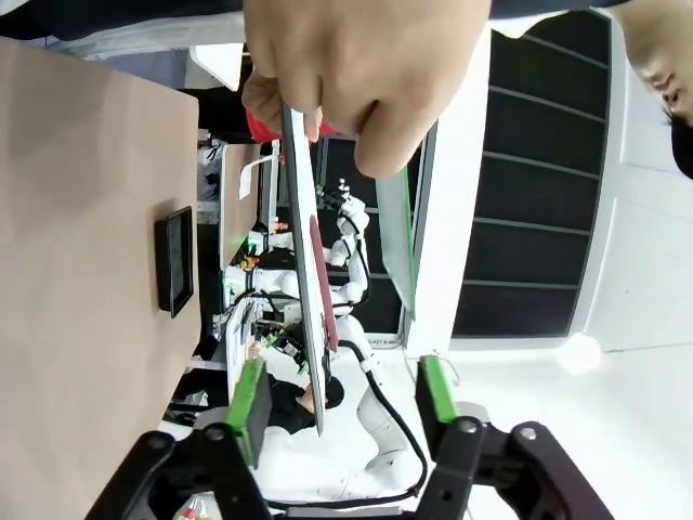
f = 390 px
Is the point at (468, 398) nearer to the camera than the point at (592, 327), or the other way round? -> The point at (468, 398)
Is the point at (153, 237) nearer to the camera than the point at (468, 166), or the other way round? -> The point at (153, 237)
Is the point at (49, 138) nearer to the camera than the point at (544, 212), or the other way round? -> The point at (49, 138)
